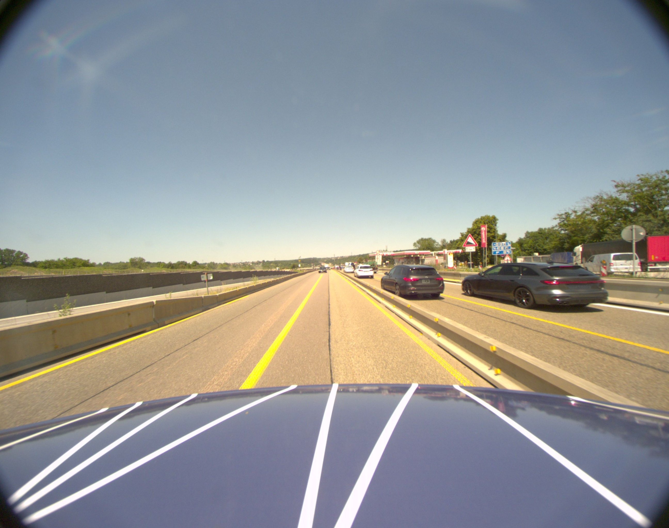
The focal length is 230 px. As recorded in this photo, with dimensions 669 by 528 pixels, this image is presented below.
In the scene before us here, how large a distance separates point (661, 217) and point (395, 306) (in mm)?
53094

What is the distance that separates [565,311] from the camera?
6142mm

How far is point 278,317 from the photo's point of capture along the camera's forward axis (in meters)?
7.75

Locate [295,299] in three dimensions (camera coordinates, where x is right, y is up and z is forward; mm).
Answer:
(-2034, -1641, 11819)

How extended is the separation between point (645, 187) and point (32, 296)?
8615 centimetres

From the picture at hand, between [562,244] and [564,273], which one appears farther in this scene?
[562,244]

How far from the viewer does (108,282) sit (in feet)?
131

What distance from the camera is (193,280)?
64111 mm

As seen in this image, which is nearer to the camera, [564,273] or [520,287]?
[564,273]

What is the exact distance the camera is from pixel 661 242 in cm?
2507

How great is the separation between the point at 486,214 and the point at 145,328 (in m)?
56.1

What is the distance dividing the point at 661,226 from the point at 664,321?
47.8 m

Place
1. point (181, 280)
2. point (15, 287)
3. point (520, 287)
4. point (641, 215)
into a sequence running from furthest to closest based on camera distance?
point (181, 280) → point (641, 215) → point (15, 287) → point (520, 287)

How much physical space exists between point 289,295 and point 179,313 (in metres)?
6.19

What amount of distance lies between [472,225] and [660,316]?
158 ft

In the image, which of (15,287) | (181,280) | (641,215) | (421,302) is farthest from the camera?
(181,280)

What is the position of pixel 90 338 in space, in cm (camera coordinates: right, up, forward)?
(-530, -155, 508)

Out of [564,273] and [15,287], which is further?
[15,287]

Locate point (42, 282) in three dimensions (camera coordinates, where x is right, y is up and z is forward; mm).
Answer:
(-38601, -2139, 30967)

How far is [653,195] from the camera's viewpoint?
3471 cm

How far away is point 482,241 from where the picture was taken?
42685mm

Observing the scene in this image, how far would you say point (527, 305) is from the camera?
706cm

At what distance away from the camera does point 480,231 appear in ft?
152
